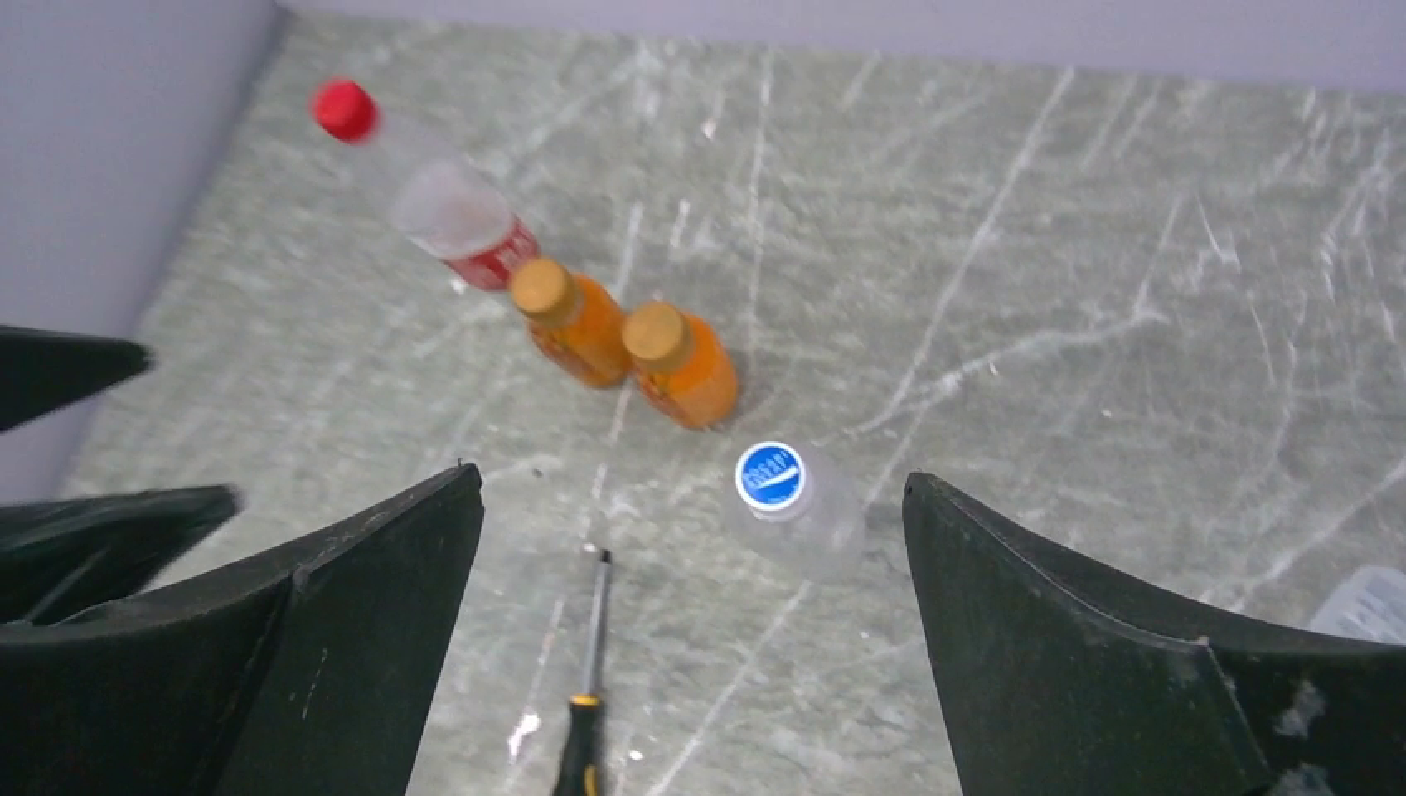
Q: What distance is the blue bottle cap at (768, 476) from the camera at, in centimetres? Use a full sentence.
A: From where the picture was taken, the blue bottle cap at (768, 476) is about 29.6 cm away.
Q: what is distance of the red cap at (344, 106) to the camera
I need it in centimetres. Use a full sentence.
A: The camera is separated from the red cap at (344, 106) by 39.1 cm.
Q: To grasp the blue bottle cap at (768, 476), what opening width is needed, in centimetres? Use a full sentence.
A: Side to side, the width of the blue bottle cap at (768, 476) is about 2.9 cm.
Q: I'd like to know the distance between the blue bottle cap at (768, 476) and the red cap at (344, 106). I need it in centimetres. Use a full sentence.
A: The direct distance between the blue bottle cap at (768, 476) and the red cap at (344, 106) works out to 31.0 cm.
Q: Let's figure out how wide the red cap at (344, 106) is. I need it in centimetres. Use a full sentence.
A: Edge to edge, the red cap at (344, 106) spans 3.4 cm.
